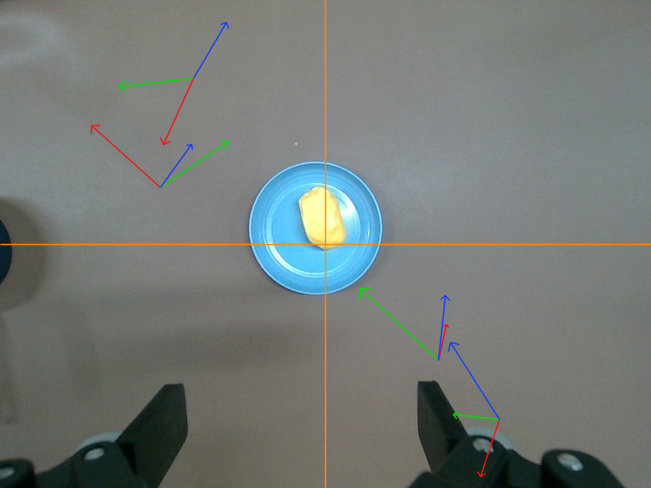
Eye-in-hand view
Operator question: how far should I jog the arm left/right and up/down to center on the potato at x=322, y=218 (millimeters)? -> Right 7 millimetres, up 52 millimetres.
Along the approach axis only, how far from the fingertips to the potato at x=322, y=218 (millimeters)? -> 410 millimetres.
